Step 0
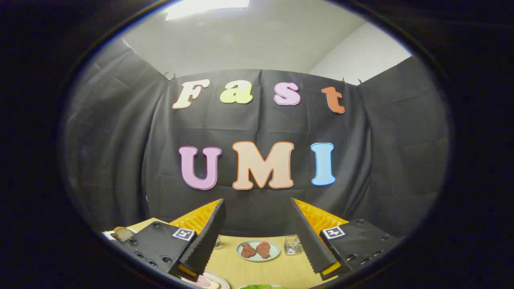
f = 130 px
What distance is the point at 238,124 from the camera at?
756 mm
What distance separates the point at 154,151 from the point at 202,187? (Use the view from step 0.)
483 mm
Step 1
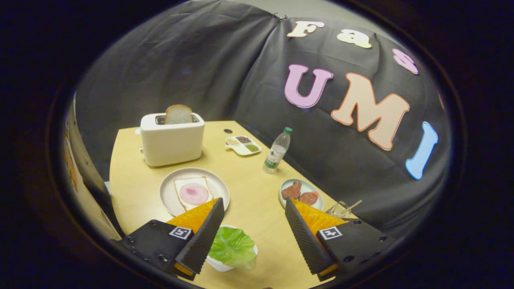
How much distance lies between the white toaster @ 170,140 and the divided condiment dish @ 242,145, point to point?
374 mm
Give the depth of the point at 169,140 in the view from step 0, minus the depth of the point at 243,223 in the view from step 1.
407 mm
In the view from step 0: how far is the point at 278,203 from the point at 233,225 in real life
316 mm
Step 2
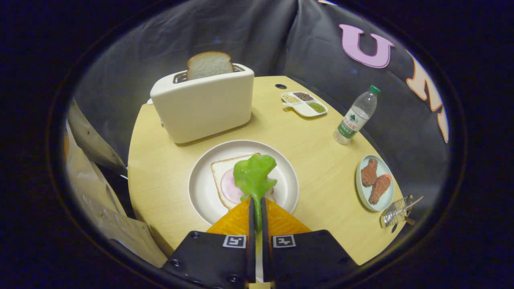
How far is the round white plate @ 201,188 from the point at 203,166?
50 mm
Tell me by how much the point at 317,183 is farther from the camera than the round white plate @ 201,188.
53 mm
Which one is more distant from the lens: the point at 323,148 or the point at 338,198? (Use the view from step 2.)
the point at 323,148
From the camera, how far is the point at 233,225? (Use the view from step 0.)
650 mm
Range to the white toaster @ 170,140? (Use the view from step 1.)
339 mm
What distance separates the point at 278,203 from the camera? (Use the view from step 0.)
686 mm
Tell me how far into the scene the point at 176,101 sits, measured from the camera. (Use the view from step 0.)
785 mm
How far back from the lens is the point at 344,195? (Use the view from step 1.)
537 mm
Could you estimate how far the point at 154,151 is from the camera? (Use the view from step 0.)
714 mm
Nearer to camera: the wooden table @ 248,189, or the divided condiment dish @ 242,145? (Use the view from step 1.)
the wooden table
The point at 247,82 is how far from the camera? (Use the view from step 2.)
233 mm
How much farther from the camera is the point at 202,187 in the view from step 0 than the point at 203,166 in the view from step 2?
451 mm
